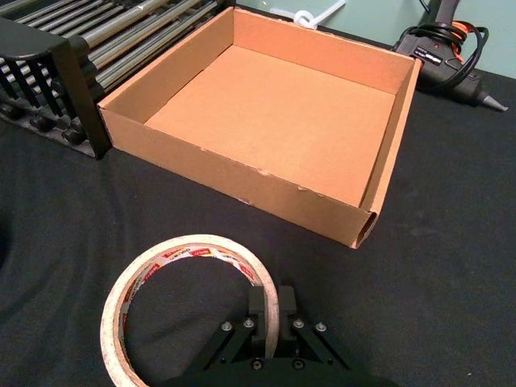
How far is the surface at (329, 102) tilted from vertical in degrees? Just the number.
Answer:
90
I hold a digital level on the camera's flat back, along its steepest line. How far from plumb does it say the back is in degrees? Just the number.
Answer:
51
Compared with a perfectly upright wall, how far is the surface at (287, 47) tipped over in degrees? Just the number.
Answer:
3
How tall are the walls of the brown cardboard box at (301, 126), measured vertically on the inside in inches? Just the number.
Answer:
1.5
